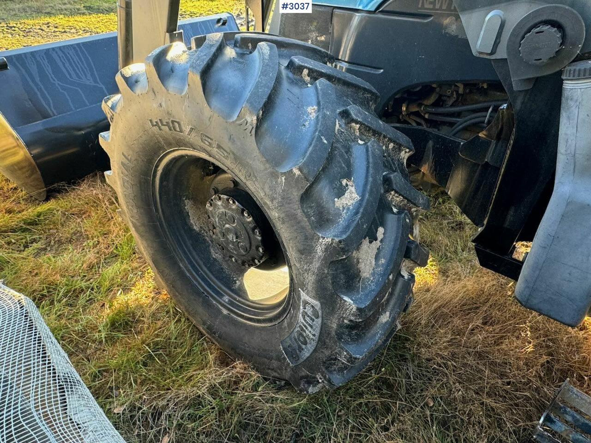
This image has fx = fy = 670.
Depth-wise, which is further back, the wheel rim or the black rubber tire located at (289, 181)?
the wheel rim
Depth of the hub cap located at (235, 229) from the viewer in feet?
about 8.3 ft
Is the surface at (479, 183) farther from the camera than the surface at (93, 323)?
no
What is the true 3D distance from the hub cap located at (235, 229) to the black rubber tire located at (289, 181) in feet?
about 1.9 ft
Can you tell if the surface at (541, 370) is closer to the camera than the surface at (569, 133)?
no
